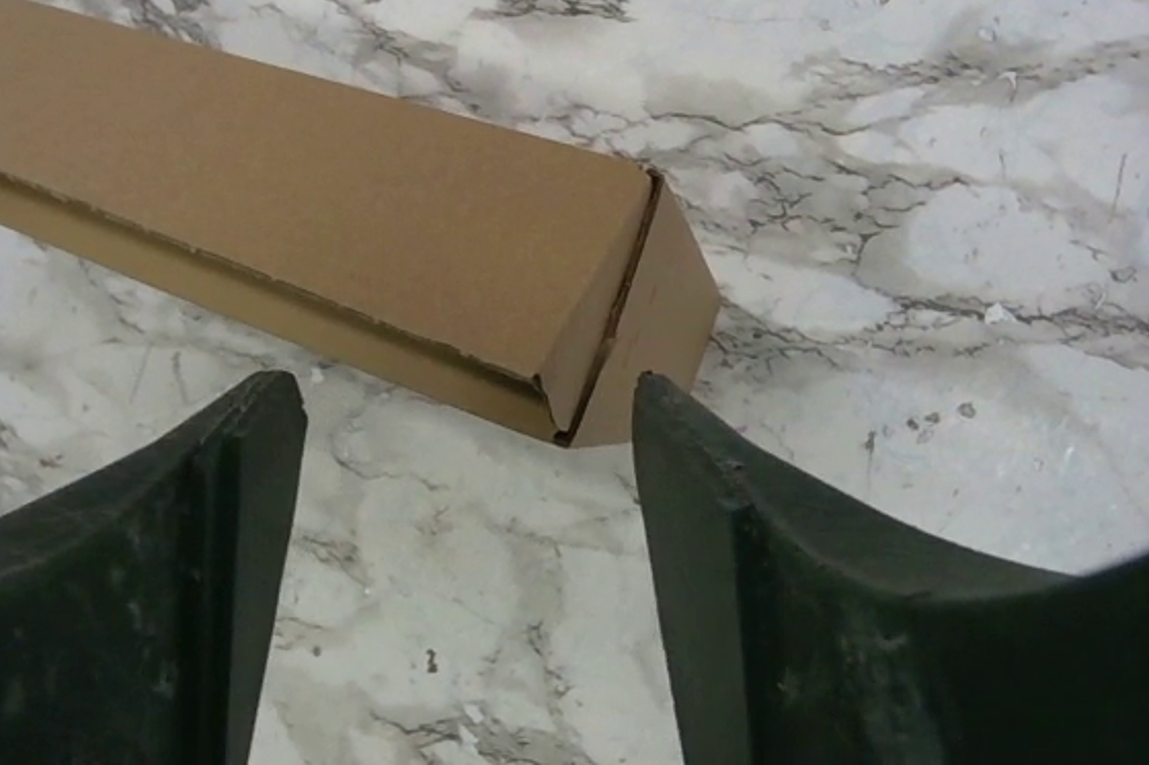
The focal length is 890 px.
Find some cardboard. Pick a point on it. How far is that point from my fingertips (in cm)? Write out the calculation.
Where the fingertips would meet: pixel (464, 391), depth ≈ 14.9 cm
Cardboard: pixel (462, 253), depth ≈ 18.4 cm
Ahead = object depth - fingertip depth = 18.4 - 14.9 = 3.5 cm
Right of the fingertips ≈ -0.2 cm
Down from the fingertips ≈ -2.4 cm
Distance = sqrt(ahead^2 + right^2 + down^2) = sqrt(3.5^2 + (-0.2)^2 + (-2.4)^2) = 4.2 cm
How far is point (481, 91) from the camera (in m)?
0.403
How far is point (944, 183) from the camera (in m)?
0.338
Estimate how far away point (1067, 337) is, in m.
0.317
